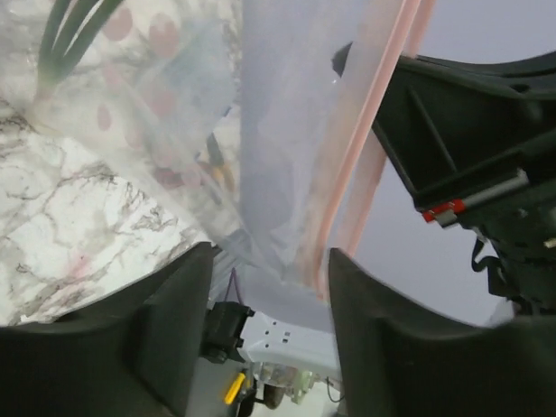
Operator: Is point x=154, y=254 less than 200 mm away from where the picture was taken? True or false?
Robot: false
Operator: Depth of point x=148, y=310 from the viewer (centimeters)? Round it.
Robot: 8 cm
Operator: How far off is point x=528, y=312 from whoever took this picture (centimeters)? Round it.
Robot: 26 cm
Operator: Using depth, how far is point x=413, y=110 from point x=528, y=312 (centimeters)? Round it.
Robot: 20 cm
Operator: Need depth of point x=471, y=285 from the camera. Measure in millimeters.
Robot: 703 mm
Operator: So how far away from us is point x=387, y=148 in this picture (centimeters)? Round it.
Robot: 18 cm
